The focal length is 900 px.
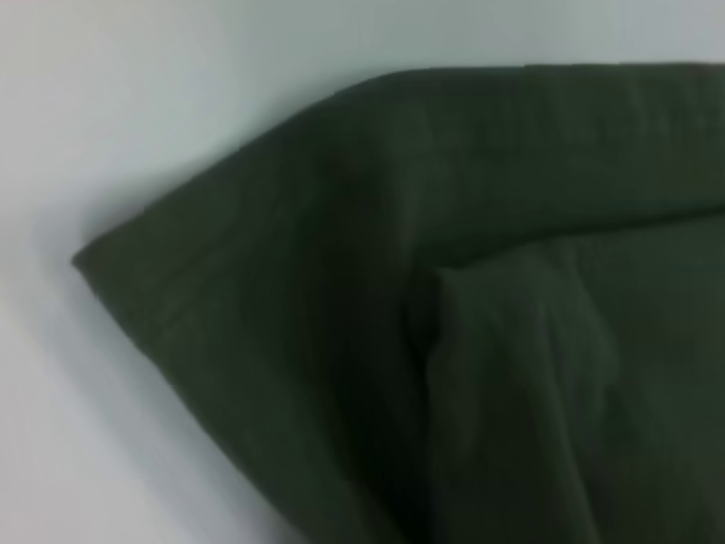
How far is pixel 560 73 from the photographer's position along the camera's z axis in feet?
0.805

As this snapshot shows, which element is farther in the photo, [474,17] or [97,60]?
[474,17]

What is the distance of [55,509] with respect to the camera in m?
0.164

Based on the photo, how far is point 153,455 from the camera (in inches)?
6.87

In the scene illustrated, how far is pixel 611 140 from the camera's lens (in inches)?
9.77

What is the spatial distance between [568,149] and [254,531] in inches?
5.04

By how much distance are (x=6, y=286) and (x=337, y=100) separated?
0.088m

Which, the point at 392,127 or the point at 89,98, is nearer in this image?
the point at 89,98

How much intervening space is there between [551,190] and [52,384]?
0.136m

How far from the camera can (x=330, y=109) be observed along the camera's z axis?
21.1 cm

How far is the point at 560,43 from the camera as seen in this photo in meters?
0.251

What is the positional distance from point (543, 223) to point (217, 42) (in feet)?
0.317

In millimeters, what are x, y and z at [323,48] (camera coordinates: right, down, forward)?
(-9, -52, 211)

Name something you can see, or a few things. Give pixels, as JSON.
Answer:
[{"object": "shirt", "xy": [528, 357]}]

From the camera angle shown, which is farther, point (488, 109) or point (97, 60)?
point (488, 109)

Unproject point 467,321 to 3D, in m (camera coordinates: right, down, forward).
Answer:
(0.024, 0.011, 0.208)

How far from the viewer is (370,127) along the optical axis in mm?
211

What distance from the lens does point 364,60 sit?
8.53 inches
